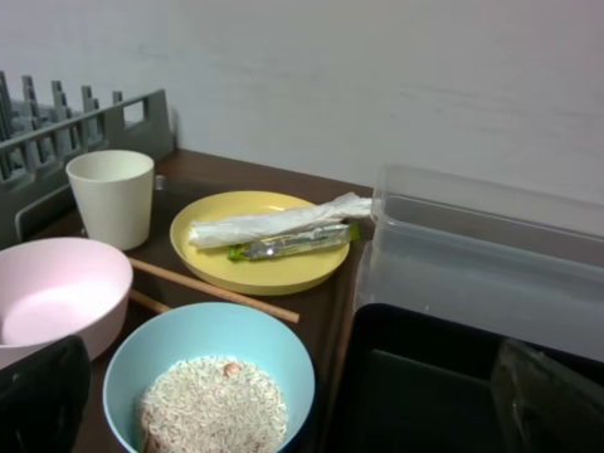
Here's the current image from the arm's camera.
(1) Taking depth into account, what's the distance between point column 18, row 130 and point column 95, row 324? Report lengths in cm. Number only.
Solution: 53
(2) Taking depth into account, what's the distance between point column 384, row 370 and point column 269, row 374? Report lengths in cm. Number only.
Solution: 9
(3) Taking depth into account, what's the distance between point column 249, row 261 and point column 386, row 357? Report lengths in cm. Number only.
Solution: 16
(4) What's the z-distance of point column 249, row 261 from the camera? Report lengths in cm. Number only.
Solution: 41
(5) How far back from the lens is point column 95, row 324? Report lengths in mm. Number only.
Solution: 264
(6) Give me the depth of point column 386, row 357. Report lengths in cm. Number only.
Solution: 33
